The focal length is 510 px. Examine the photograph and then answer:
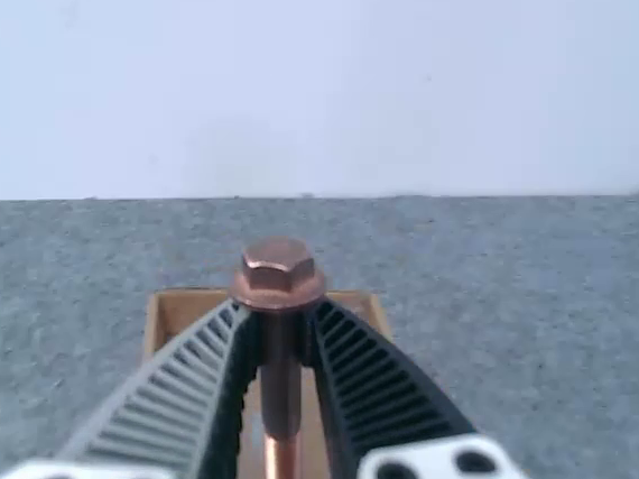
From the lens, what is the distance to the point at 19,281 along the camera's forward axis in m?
0.375

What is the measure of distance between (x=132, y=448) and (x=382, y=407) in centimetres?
4.0

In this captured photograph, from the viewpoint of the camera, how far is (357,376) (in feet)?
0.300

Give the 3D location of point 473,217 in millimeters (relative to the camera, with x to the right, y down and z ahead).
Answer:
(152, -22, 499)

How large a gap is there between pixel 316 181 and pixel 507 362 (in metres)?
0.254

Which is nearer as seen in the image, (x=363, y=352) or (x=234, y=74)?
(x=363, y=352)

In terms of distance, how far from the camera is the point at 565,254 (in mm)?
468

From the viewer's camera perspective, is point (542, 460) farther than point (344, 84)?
No

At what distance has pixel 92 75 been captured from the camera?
0.397 metres

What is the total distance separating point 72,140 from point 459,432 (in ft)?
1.432

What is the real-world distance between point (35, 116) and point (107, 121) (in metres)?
0.053

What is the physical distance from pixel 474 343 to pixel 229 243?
0.706 feet

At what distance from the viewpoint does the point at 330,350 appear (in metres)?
0.098

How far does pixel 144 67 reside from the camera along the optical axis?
40.0cm

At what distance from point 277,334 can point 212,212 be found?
0.364 metres

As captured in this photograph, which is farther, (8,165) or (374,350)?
(8,165)

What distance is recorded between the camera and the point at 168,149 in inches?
17.95

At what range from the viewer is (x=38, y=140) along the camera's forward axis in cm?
42.6

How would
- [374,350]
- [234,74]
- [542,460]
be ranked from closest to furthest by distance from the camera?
1. [374,350]
2. [542,460]
3. [234,74]

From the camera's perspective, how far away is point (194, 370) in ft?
0.303

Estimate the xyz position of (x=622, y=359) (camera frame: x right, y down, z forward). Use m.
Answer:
(0.224, 0.089, 0.373)

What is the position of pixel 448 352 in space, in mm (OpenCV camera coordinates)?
(92, 80, 358)

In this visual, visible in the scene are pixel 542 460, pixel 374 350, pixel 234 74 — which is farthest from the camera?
pixel 234 74
